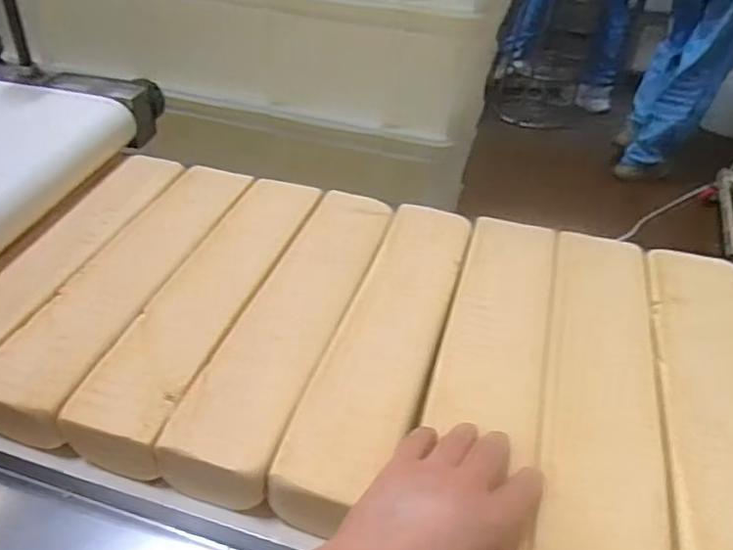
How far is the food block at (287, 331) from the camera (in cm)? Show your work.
Opposite edges: (335, 192), (199, 500)
Physical span ≈ 28.9 cm
Span in the image = √((335 - 199)² + (500 - 192)²) = 337 px
Focal length ≈ 610 px
Distance from the camera = focal length × physical span / span in the image = 610 × 28.9 / 337 = 52.3 cm
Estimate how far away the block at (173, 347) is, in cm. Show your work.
Opposite edges: (264, 179), (99, 467)
Physical span ≈ 29.5 cm
Span in the image = √((264 - 99)² + (467 - 179)²) = 332 px
Distance from the camera = focal length × physical span / span in the image = 610 × 29.5 / 332 = 54.2 cm
